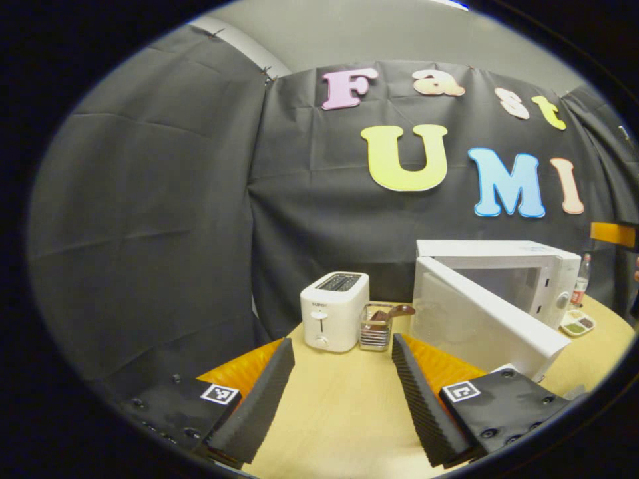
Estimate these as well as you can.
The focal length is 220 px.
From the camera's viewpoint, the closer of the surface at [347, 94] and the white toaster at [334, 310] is the white toaster at [334, 310].
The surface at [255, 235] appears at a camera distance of 87.8 centimeters.
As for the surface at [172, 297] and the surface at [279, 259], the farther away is the surface at [279, 259].
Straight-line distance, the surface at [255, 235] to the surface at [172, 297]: 45.3 centimeters.
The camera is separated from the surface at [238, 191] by 80.5 centimeters.
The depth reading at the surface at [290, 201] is 84.4 centimeters.
